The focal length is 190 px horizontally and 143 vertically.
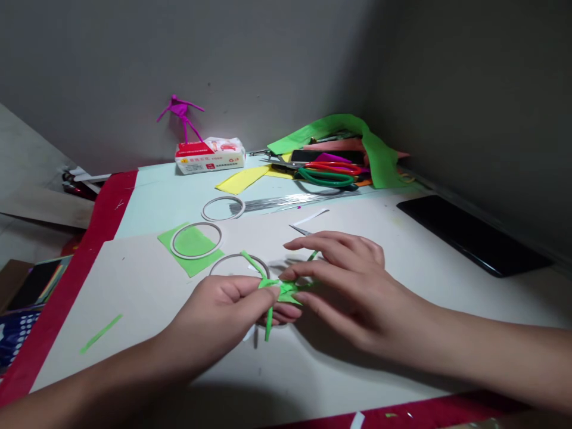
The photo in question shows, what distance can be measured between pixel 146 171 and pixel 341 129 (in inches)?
21.52

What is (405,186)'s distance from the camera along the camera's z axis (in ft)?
1.34

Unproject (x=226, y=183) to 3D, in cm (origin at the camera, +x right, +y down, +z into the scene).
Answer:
(-14.0, -9.4, 40.9)

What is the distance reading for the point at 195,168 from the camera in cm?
43.2

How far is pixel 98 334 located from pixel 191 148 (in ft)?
1.48

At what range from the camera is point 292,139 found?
517mm

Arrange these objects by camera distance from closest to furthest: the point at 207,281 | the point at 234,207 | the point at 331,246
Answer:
1. the point at 207,281
2. the point at 331,246
3. the point at 234,207

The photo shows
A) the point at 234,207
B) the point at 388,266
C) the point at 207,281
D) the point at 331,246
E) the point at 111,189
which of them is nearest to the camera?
the point at 207,281

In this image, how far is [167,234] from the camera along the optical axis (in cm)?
28.1

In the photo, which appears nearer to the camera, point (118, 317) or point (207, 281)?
point (207, 281)

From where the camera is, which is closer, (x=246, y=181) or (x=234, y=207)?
(x=234, y=207)

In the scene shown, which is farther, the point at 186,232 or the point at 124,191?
the point at 124,191

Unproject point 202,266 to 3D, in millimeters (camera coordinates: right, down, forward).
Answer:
(-119, 97, 244)

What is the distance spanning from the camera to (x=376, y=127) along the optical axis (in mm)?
500

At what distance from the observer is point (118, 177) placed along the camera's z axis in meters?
0.44

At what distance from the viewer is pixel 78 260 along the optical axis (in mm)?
247

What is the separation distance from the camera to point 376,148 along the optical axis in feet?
1.41

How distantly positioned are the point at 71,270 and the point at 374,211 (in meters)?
0.51

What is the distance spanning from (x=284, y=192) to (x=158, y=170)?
35.1cm

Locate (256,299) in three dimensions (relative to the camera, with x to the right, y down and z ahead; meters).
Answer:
(-0.025, 0.091, 0.147)

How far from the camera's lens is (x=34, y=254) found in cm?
85.9

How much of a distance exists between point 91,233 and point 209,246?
26.4 cm

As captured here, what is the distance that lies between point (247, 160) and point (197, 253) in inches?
14.44
